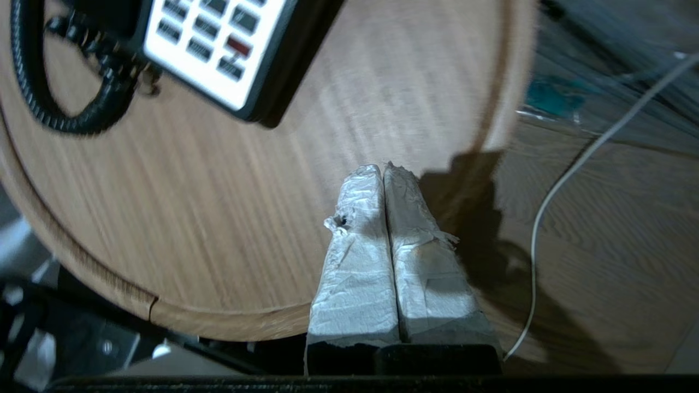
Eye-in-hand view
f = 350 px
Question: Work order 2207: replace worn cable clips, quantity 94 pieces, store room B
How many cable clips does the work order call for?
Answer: 94 pieces

Question: From the camera, how far is the round desk at (229, 218)? Use millimeters. Answer in JSON.
Answer: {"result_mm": 242}

Question: Compute the norm of the vector from the round desk at (229, 218) to pixel (238, 223). Use millimeters. Answer in JSON.
Answer: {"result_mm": 8}

Question: Depth estimate for pixel (238, 223), please. Use millimeters. Answer in JSON.
Answer: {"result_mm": 241}

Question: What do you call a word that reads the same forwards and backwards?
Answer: It is called a palindrome.

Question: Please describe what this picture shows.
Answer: A gripper with two fingers wrapped in whitish tape points at a round wooden tabletop, with part of a corded phone with a keypad at the top and a pale cable off to the right.

